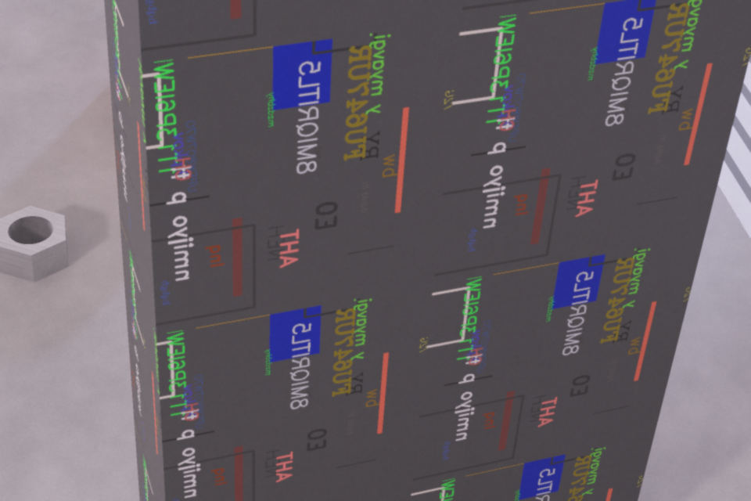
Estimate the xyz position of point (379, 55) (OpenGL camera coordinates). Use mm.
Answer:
(1, 53, -417)

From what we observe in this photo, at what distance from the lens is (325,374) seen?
492mm

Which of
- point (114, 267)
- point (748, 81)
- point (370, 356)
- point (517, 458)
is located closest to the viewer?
point (370, 356)

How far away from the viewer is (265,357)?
478mm

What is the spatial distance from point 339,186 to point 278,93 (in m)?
0.041

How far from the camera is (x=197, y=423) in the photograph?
48.8 centimetres

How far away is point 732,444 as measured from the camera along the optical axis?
0.660 metres

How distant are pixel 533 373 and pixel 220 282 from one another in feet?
0.422

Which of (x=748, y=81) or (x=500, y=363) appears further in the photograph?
(x=748, y=81)

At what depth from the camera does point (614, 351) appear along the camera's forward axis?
0.531 metres

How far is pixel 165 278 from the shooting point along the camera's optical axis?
0.444m

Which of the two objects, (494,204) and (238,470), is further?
(238,470)

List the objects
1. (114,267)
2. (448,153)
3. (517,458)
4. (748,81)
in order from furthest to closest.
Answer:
(748,81), (114,267), (517,458), (448,153)

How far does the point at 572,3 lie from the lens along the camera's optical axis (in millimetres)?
427

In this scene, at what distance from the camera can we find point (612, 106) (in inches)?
17.98

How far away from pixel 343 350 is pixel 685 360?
0.855ft

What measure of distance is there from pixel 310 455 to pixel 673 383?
232mm

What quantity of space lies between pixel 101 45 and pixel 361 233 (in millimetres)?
455

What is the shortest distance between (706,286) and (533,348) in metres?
0.247

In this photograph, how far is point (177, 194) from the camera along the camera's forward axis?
16.76 inches

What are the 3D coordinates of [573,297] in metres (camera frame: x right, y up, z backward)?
(0.066, -0.016, -0.507)

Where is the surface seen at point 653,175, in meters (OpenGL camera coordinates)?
(0.088, 0.024, -0.481)
